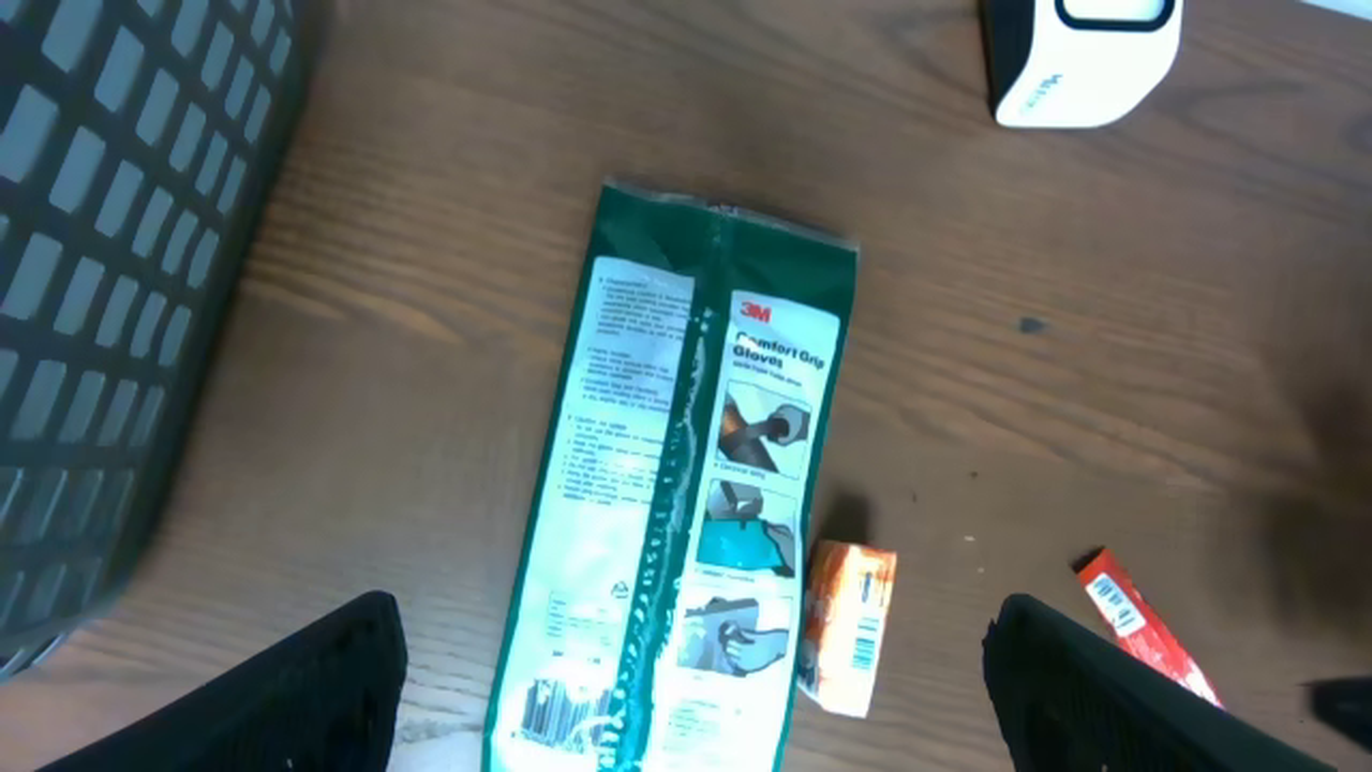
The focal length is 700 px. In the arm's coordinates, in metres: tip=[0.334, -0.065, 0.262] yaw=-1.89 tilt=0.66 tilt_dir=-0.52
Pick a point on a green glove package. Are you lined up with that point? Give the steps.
Green glove package: pixel (646, 672)
Going straight down, the gripper lands at: (611, 553)
Gap right in the image ~ 0.017 m
Gap up in the image ~ -0.052 m
Image right, in the arm's axes = (cos(yaw), sin(yaw)) = (cos(-1.89), sin(-1.89)) = (-0.314, -0.949)
Image up, in the arm's axes = (-sin(yaw), cos(yaw)) = (0.949, -0.314)
Move = gap right * image right + gap up * image up = 0.017 * (-0.314, -0.949) + (-0.052) * (0.949, -0.314) = (-0.055, 0.000) m
New position = tip + move = (0.334, -0.065) + (-0.055, 0.000) = (0.279, -0.065) m
Length of the move = sqrt((-0.055)**2 + 0.000**2) = 0.055 m
Lined up (within 0.02 m)? 0.055 >= 0.02, so no
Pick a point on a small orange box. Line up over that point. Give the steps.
Small orange box: pixel (849, 569)
Going straight down, the gripper lands at: (611, 553)
Gap right in the image ~ 0.110 m
Gap up in the image ~ -0.007 m
Image right, in the arm's axes = (cos(yaw), sin(yaw)) = (cos(-1.89), sin(-1.89)) = (-0.314, -0.949)
Image up, in the arm's axes = (-sin(yaw), cos(yaw)) = (0.949, -0.314)
Move = gap right * image right + gap up * image up = 0.110 * (-0.314, -0.949) + (-0.007) * (0.949, -0.314) = (-0.041, -0.102) m
New position = tip + move = (0.334, -0.065) + (-0.041, -0.102) = (0.293, -0.167) m
Length of the move = sqrt((-0.041)**2 + (-0.102)**2) = 0.110 m
Lined up before moving (within 0.02 m)? 0.110 >= 0.02, so no
